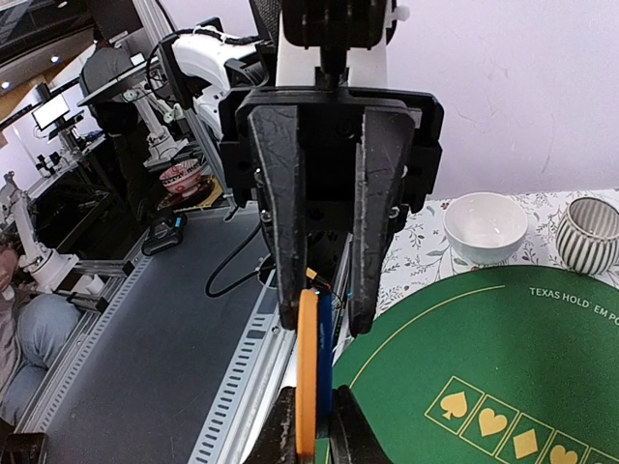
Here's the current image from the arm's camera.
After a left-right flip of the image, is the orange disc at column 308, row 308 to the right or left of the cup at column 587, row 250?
right

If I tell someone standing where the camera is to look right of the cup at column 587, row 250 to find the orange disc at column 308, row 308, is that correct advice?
no

